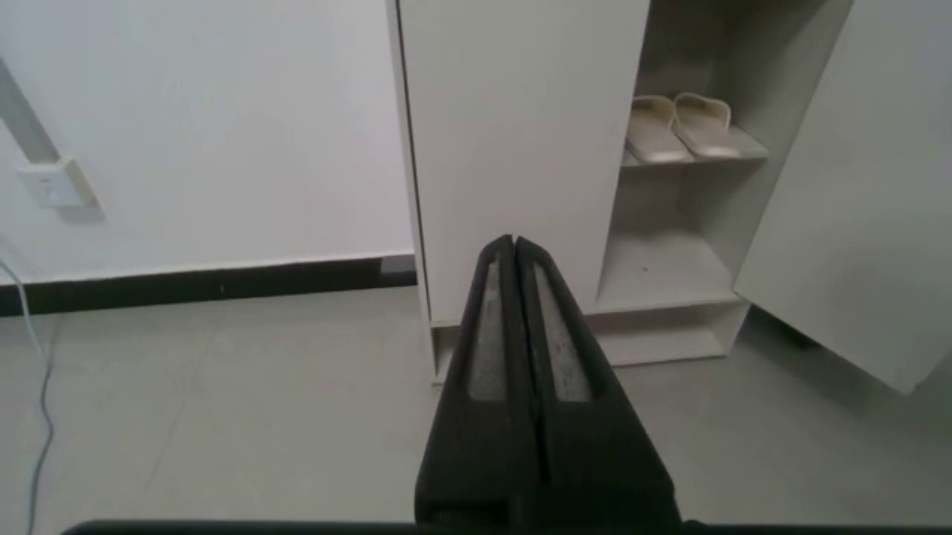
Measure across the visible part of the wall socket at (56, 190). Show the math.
Real span ≈ 6.5 cm
Edge pixels: (52, 164), (60, 207)
Span in the image = √((60 − 52)² + (207 − 164)²) = 44 px
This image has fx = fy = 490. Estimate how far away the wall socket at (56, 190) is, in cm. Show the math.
Depth = focal length × real span / span in the image = 490 × 6.5 / 44 = 72.4 cm
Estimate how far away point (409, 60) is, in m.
0.423
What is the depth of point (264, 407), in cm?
71.4
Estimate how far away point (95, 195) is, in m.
0.741
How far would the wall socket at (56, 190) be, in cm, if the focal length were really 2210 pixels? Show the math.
Depth = focal length × real span / span in the image = 2210 × 6.5 / 44 = 326.5 cm
